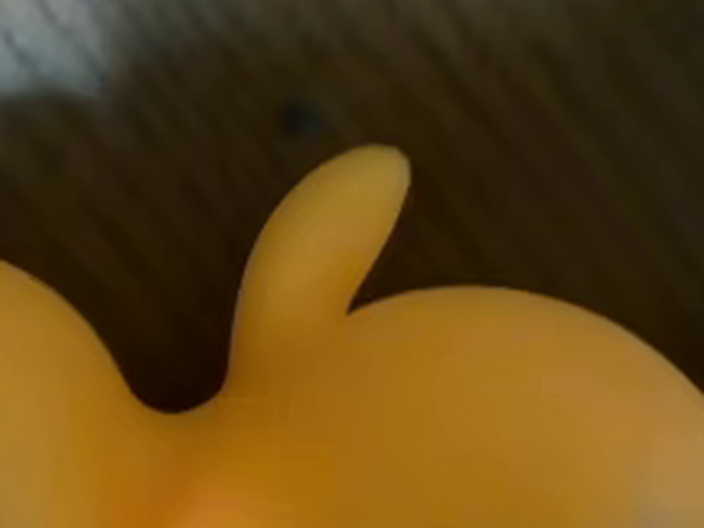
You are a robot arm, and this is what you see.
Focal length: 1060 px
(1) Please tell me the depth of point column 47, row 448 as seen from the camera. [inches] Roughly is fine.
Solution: 3
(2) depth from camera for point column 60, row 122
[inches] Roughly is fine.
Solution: 4
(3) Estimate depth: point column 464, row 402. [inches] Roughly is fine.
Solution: 4
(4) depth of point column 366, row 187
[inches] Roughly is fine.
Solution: 4
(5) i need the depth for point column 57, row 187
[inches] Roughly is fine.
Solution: 4
